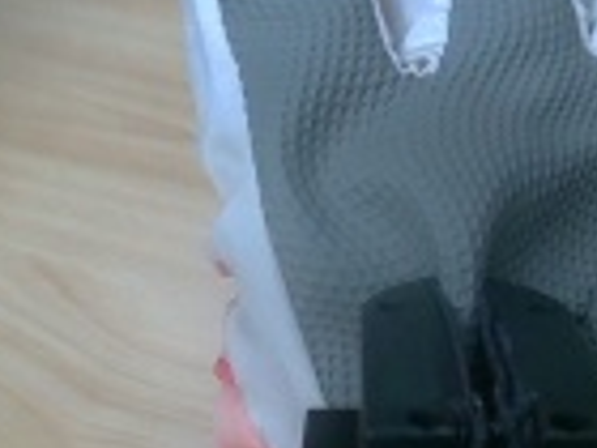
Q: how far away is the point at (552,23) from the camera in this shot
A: 11.6 centimeters
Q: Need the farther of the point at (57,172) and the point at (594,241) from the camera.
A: The point at (57,172)
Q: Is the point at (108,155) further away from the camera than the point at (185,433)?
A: Yep
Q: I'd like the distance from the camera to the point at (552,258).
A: 10.6 centimeters
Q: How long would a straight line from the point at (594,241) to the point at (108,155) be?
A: 22.7 centimeters
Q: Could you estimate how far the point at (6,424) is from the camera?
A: 26.0 centimeters
